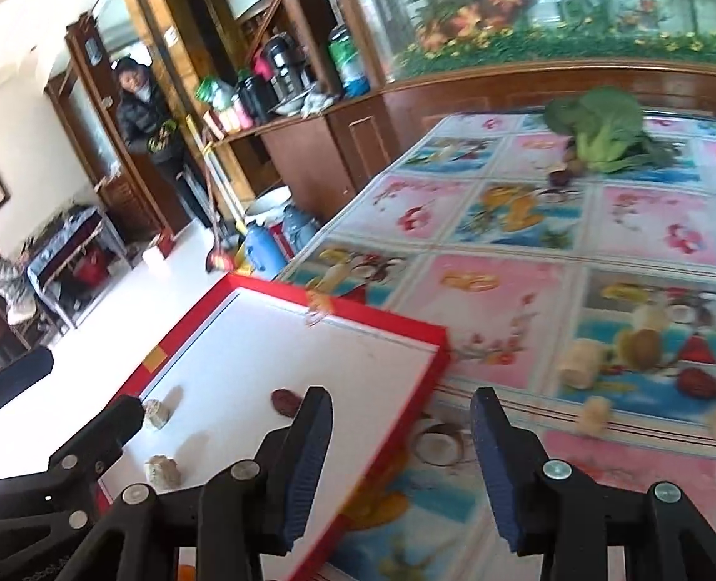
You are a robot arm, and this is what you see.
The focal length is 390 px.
**If you stretched a string from the tablecloth at column 686, row 249 straight to the date at column 284, row 403, how long would it be?**
0.339 meters

**What distance is the tablecloth at column 686, row 249 from the camera at?**
0.230 meters

**From where this photo was taken, how far away is the spot at pixel column 554, row 522?**
0.058 meters

**How far into the scene is the date at column 284, row 403, counting from the camera?**
0.251 meters

**please estimate depth for the spot at pixel column 670, row 106**
0.767 meters

**the depth at the spot at pixel column 425, row 44?**
1.158 meters

